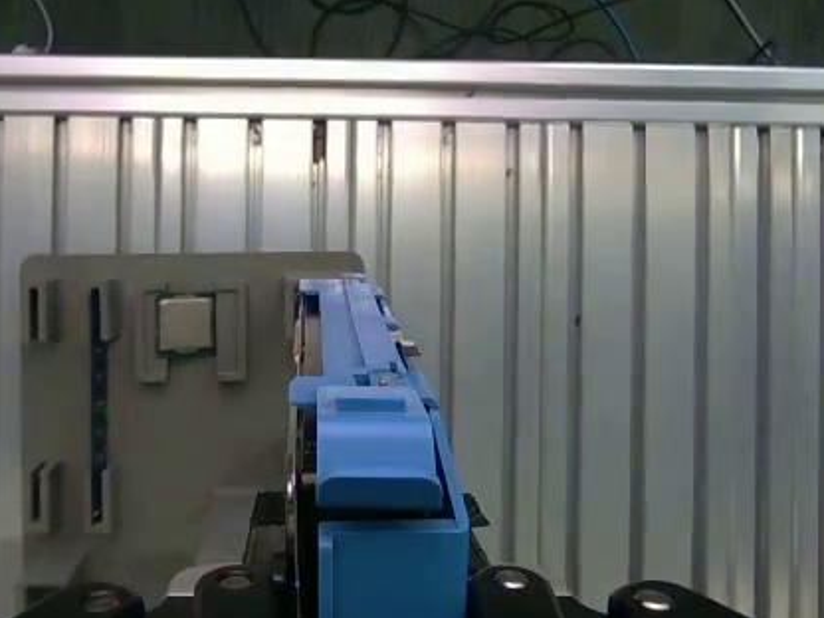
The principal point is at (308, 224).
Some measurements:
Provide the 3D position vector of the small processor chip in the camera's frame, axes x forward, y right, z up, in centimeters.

46.5, -7.3, -5.8

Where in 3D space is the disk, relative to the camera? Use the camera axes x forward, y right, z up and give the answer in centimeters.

11.9, 1.0, -3.2

